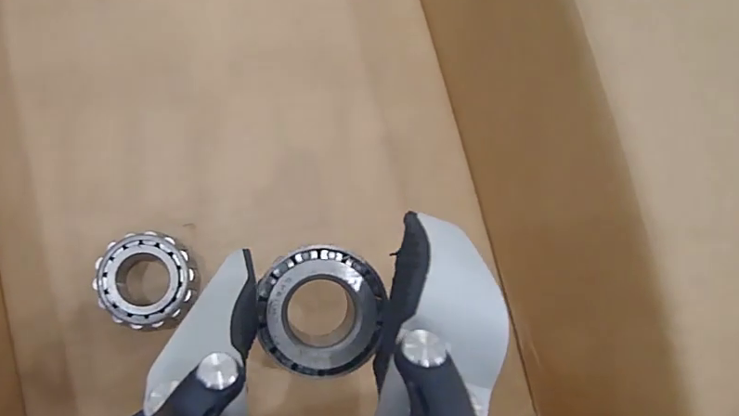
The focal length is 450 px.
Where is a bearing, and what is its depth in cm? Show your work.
Location: (282, 331)
Endpoints: (321, 245), (321, 377)
Span in the image = 377 - 245 = 132 px
Physical span ~ 3.7 cm
Distance from the camera = focal length * physical span / span in the image = 450 * 3.7 / 132 = 12.6 cm
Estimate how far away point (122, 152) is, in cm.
17.5
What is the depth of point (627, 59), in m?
0.133
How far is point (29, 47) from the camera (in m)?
0.175
